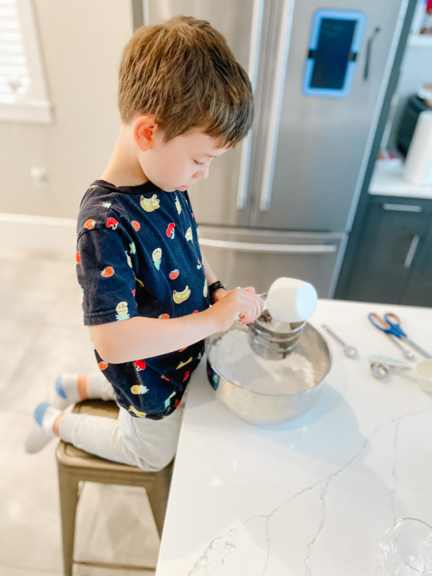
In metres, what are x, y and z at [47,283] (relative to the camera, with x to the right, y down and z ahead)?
(-0.93, -0.02, 2.46)

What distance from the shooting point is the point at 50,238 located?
272cm

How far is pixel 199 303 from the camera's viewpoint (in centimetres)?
94

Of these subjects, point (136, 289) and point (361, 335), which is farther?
point (361, 335)

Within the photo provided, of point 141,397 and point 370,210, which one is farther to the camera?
point 370,210

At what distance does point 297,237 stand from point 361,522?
1.54 metres

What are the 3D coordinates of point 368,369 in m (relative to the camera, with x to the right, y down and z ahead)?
(0.33, 0.18, 0.96)

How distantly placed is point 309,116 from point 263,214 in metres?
0.46

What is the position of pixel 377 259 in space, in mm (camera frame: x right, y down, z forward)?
(788, -140, 2166)

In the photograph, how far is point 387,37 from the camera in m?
1.67

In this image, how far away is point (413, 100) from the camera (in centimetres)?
217

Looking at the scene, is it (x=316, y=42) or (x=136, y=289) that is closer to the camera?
(x=136, y=289)

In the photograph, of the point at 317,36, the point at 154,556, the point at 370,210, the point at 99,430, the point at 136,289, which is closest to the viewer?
the point at 136,289

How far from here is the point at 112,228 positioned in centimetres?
70

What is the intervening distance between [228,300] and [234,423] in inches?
9.1

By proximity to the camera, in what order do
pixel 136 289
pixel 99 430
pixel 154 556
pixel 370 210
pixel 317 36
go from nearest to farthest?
pixel 136 289 < pixel 99 430 < pixel 154 556 < pixel 317 36 < pixel 370 210

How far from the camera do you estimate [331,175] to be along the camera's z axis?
1935 millimetres

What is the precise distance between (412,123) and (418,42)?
13.7 inches

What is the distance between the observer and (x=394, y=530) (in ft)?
2.15

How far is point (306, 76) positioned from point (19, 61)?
4.91 ft

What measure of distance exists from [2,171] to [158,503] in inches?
87.1

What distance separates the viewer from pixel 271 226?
207 centimetres

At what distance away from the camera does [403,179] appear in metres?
2.07
